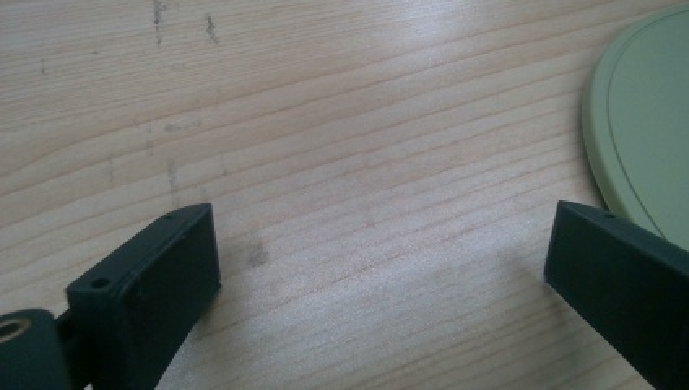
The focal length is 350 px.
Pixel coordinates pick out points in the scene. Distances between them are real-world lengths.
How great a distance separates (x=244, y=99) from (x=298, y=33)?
40mm

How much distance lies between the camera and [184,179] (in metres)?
0.115

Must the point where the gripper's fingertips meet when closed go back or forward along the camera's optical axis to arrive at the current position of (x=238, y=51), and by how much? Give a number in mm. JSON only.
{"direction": "forward", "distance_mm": 27}

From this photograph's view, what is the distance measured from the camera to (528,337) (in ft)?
0.316

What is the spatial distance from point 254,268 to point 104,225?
0.049 metres

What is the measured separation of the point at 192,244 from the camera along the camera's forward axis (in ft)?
0.251

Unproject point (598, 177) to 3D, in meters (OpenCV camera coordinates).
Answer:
(0.081, -0.006, 0.111)

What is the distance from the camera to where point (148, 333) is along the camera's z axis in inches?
2.46

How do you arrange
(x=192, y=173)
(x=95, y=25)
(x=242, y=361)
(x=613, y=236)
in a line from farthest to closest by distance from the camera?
(x=95, y=25) → (x=192, y=173) → (x=242, y=361) → (x=613, y=236)

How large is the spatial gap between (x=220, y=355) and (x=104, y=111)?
96mm

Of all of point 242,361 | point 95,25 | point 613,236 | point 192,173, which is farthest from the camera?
point 95,25

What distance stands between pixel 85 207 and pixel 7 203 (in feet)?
0.080

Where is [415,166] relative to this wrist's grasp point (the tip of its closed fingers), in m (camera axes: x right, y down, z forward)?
(0.014, -0.017, 0.005)

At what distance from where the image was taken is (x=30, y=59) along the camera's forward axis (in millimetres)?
136

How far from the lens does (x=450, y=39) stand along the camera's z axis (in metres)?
0.146

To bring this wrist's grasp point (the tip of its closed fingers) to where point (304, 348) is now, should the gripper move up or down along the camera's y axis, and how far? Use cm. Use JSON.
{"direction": "down", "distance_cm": 3.4}

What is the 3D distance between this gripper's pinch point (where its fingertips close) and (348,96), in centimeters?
4.8

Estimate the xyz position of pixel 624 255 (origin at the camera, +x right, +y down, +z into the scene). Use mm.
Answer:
(51, 11, 64)

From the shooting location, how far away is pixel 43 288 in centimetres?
9.9

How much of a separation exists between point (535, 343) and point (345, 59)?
11.6cm

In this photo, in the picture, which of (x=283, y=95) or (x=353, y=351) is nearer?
(x=353, y=351)

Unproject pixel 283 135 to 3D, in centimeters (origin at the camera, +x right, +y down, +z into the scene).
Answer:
(-2.1, -2.1, 12.3)

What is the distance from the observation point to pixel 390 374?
0.302ft

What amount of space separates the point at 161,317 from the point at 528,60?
6.03 inches

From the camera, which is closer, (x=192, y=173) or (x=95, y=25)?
(x=192, y=173)

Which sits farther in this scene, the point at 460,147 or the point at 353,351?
the point at 460,147

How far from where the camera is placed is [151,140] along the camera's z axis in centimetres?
12.1
